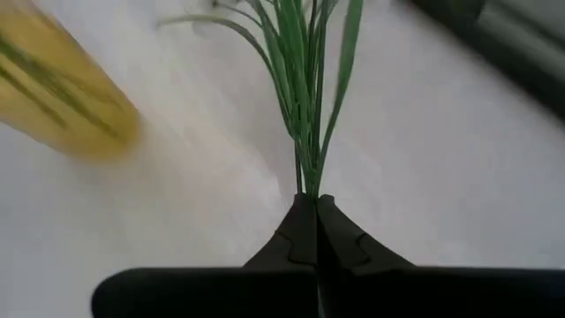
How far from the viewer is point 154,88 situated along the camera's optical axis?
245 mm

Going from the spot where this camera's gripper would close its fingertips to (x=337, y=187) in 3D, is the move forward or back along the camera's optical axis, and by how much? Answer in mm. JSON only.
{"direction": "forward", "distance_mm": 101}

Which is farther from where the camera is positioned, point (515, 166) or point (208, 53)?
point (208, 53)

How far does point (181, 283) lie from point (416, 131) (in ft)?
0.75

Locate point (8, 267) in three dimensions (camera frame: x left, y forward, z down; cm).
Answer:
(19.1, 19.4, 7.3)

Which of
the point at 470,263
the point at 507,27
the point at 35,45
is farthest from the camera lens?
the point at 507,27

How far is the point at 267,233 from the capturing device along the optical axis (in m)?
0.20

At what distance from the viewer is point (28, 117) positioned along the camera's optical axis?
162mm

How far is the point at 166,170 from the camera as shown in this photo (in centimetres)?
21.8

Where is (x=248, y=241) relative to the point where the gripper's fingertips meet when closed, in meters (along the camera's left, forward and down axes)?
(0.037, 0.088, 0.037)

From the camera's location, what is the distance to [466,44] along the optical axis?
0.837 ft

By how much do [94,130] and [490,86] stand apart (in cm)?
31.2

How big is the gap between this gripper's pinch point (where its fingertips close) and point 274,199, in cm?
10.1

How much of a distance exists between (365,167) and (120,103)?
7.34 inches

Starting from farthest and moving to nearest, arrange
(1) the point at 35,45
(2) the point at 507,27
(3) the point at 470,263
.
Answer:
(2) the point at 507,27 > (3) the point at 470,263 > (1) the point at 35,45

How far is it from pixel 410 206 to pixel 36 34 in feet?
0.80

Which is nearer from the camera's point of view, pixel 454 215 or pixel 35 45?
pixel 35 45

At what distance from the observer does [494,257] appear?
0.19 meters

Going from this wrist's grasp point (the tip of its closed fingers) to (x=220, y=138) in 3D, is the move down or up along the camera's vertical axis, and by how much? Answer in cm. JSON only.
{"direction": "up", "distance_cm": 3.6}

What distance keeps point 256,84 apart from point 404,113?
0.412 feet

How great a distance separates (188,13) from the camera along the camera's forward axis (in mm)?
275

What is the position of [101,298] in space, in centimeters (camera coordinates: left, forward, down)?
(2.3, 3.5, 1.7)

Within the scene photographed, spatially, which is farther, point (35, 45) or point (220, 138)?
point (220, 138)

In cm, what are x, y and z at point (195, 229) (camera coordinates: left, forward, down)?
(6.4, 20.1, 4.8)

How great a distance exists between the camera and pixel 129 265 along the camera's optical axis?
193 mm

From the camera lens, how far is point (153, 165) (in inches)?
8.65
